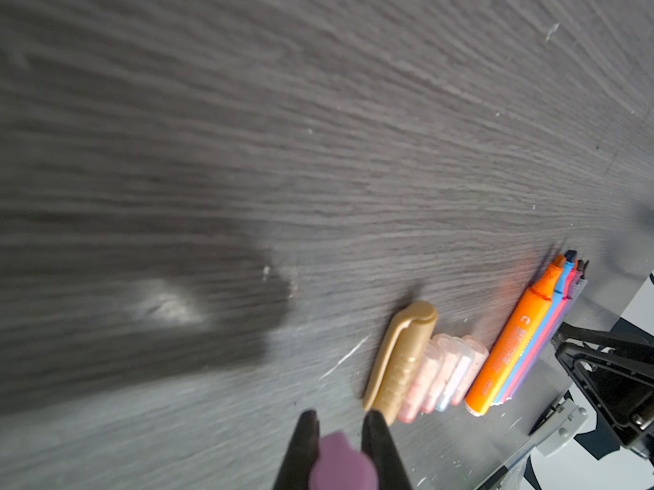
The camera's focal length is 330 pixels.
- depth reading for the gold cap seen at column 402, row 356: 12.7 cm
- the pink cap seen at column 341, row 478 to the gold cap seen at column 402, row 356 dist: 6.7 cm
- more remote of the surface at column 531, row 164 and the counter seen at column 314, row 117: the surface at column 531, row 164
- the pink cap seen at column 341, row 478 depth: 6.6 cm
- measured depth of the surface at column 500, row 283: 17.7 cm
